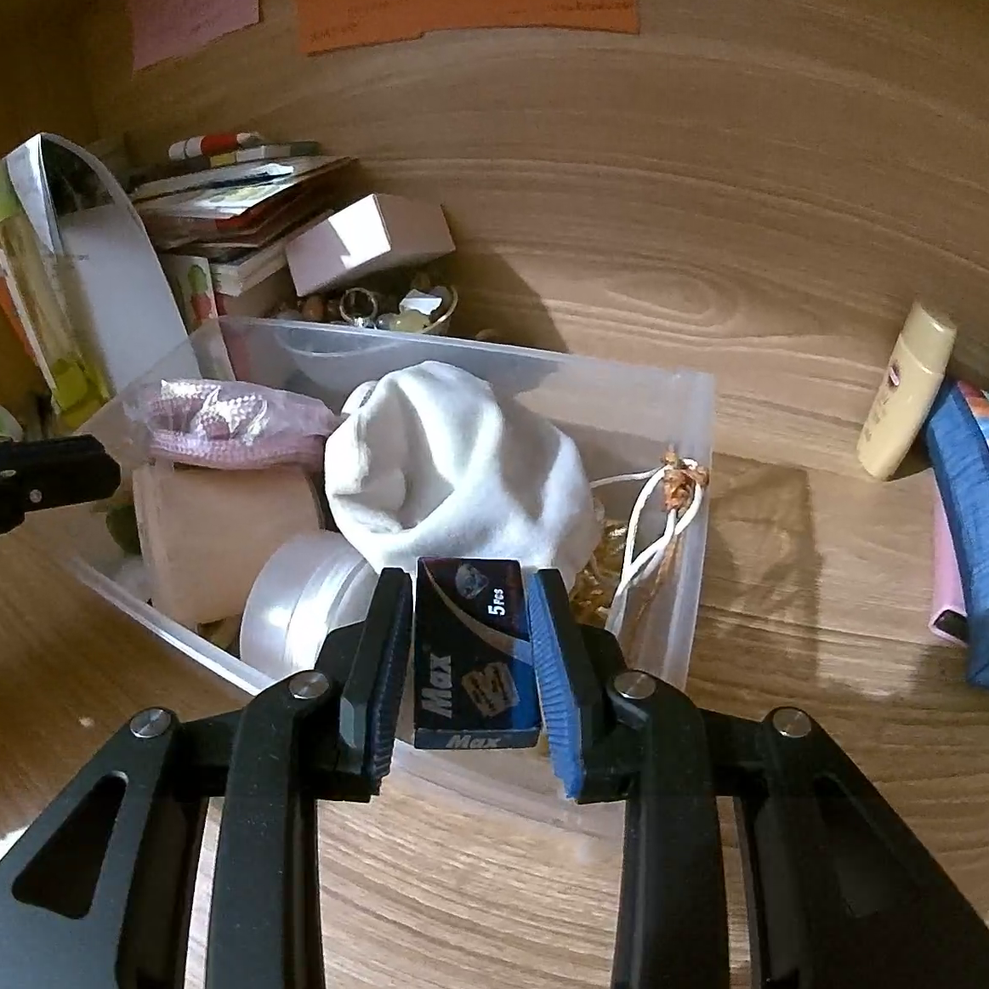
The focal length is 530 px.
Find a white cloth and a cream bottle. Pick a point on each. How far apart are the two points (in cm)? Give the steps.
White cloth: pixel (433, 465), depth ≈ 15.0 cm
Cream bottle: pixel (882, 439), depth ≈ 22.7 cm
Gap in the image plane ≈ 24.3 cm
Depth gap = 22.7 - 15.0 = 7.7 cm
Straight-line distance = √(gap in the image plane² + depth gap²) = √(24.3² + 7.7²) = 25.5 cm
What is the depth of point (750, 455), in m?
0.263
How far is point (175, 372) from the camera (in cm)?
25.0
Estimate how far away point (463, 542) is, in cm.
13.5
